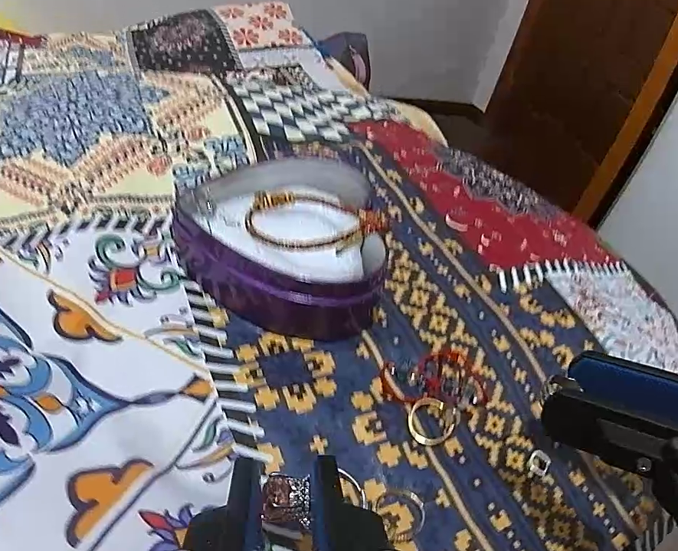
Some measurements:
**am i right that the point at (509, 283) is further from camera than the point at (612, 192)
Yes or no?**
no

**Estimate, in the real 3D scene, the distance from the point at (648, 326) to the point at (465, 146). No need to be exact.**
It's about 1764 mm.

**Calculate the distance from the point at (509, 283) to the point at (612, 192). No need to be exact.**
About 1052 mm apart.

